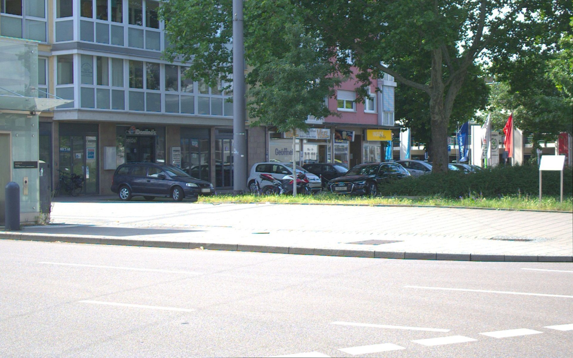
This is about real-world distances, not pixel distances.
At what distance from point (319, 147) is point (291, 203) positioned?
1356 inches

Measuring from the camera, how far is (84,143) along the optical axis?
43879 millimetres

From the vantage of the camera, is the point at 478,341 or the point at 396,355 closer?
the point at 396,355

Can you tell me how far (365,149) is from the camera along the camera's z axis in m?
65.0

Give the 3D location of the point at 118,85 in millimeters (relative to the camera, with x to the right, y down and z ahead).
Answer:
(-7071, -3821, 43543)

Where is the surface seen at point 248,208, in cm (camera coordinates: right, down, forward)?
(-104, 93, 2945)

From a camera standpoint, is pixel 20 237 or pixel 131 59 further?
pixel 131 59

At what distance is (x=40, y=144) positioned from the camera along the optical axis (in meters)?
24.5

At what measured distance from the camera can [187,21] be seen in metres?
38.2

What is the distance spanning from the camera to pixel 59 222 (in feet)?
82.0

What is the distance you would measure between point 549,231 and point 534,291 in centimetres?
1013

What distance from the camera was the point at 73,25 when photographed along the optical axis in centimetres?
4245

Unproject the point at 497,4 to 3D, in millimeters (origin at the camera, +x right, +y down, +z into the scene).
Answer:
(8239, -6576, 39607)

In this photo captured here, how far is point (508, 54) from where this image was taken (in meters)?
48.0

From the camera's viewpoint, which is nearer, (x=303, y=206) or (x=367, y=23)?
(x=303, y=206)

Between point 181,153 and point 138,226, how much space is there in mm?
25349

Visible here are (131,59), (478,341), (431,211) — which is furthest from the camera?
(131,59)

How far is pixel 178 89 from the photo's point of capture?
4849 centimetres

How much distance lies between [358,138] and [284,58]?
80.5 feet

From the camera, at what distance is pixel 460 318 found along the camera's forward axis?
933 cm

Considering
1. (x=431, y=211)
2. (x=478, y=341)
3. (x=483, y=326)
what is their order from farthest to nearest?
(x=431, y=211) → (x=483, y=326) → (x=478, y=341)

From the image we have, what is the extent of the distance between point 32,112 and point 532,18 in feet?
95.2

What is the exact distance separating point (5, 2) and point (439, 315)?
33.8 meters
